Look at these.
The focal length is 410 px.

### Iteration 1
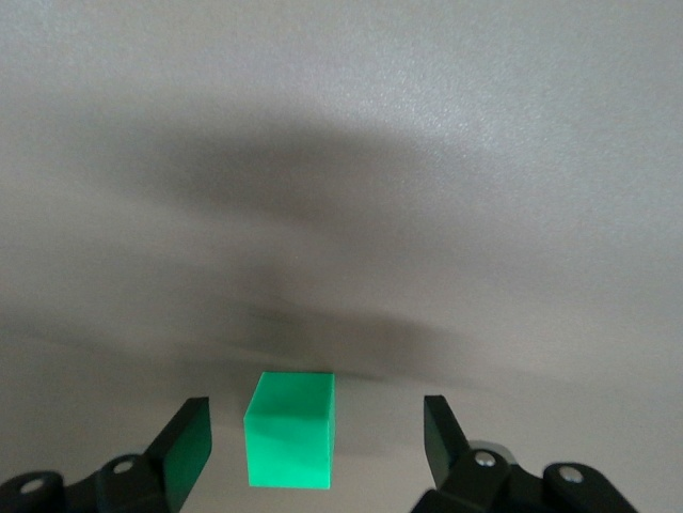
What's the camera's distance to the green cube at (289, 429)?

0.165 m


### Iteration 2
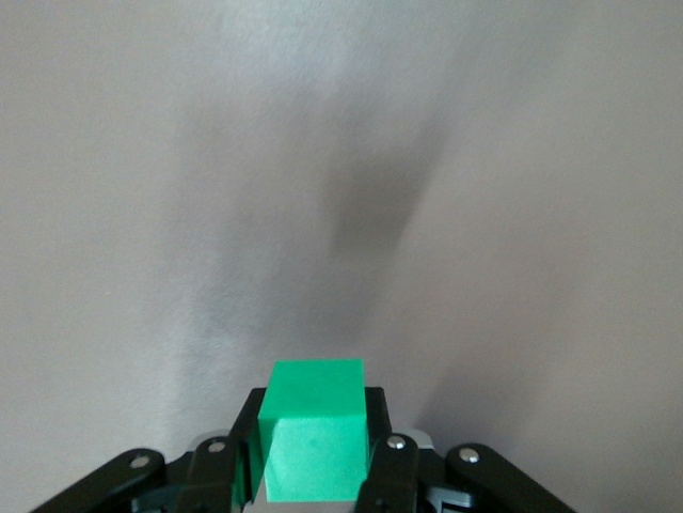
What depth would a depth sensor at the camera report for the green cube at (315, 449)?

0.131 m

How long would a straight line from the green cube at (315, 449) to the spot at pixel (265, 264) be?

0.125 m

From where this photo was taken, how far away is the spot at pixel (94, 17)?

0.186 m

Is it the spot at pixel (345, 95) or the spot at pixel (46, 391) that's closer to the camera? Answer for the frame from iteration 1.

the spot at pixel (345, 95)


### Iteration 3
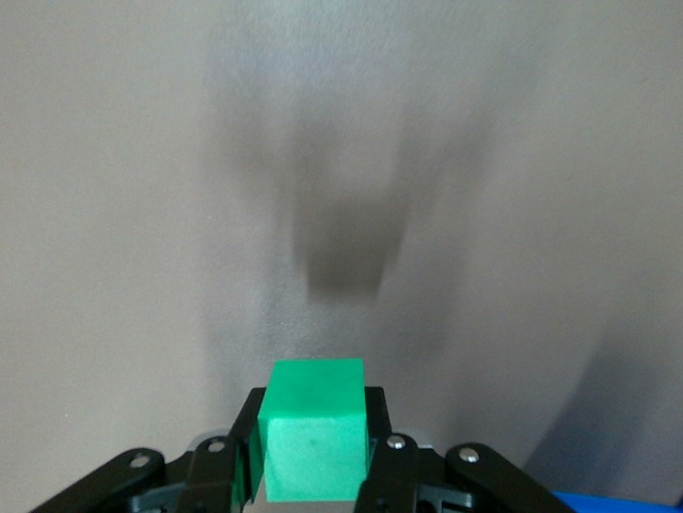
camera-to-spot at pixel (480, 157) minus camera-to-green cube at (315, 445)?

0.065 m

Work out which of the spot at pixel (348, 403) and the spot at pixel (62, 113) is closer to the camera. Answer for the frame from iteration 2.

the spot at pixel (348, 403)

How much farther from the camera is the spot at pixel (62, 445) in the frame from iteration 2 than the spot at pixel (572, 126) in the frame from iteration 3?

0.077 m

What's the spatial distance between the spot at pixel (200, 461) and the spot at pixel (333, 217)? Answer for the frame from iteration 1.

0.105 m

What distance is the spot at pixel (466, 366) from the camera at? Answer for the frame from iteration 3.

0.233 m

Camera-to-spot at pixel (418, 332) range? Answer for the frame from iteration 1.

0.192 m

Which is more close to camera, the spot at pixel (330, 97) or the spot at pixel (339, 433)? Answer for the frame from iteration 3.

the spot at pixel (339, 433)

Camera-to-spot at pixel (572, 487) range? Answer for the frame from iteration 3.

0.267 m

